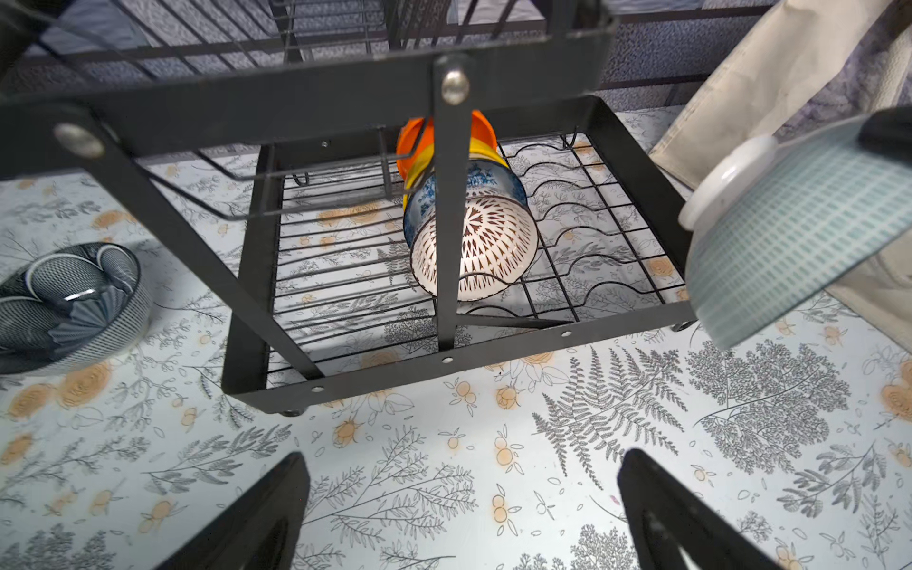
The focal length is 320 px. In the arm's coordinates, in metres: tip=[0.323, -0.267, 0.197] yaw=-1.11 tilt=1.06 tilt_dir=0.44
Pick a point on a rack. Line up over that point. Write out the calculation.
Rack: at (492, 353)
Spot straight below the gripper: (453, 493)
Gap right in the picture ≈ 0.030 m
Gap up in the picture ≈ 0.087 m
Picture right, in the arm's axes = (cos(yaw), sin(yaw)) = (cos(-1.11), sin(-1.11)) = (0.445, -0.896)
Picture up, in the arm's axes = (-sin(yaw), cos(yaw)) = (0.896, 0.445)
Move = gap right × picture right + gap up × picture up = 0.030 × (0.445, -0.896) + 0.087 × (0.896, 0.445) = (0.091, 0.012) m
Goal = tip + move = (0.323, -0.267) + (0.091, 0.012) = (0.414, -0.255) m
Length of the move = √(0.091² + 0.012²) = 0.092 m
Lined up to begin with (within 0.02 m)? 0.092 ≥ 0.02, so no
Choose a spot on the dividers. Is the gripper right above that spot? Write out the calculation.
Dividers: at (576, 205)
Spot straight below the gripper: (453, 493)
Gap right in the picture ≈ 0.148 m
Gap up in the picture ≈ 0.280 m
Picture right, in the arm's axes = (cos(yaw), sin(yaw)) = (cos(-1.11), sin(-1.11)) = (0.445, -0.896)
Picture up, in the arm's axes = (-sin(yaw), cos(yaw)) = (0.896, 0.445)
Move = gap right × picture right + gap up × picture up = 0.148 × (0.445, -0.896) + 0.280 × (0.896, 0.445) = (0.317, -0.008) m
Goal = tip + move = (0.323, -0.267) + (0.317, -0.008) = (0.640, -0.275) m
Length of the move = √(0.317² + (-0.008)²) = 0.317 m
Lined up (within 0.02 m)? 0.317 ≥ 0.02, so no
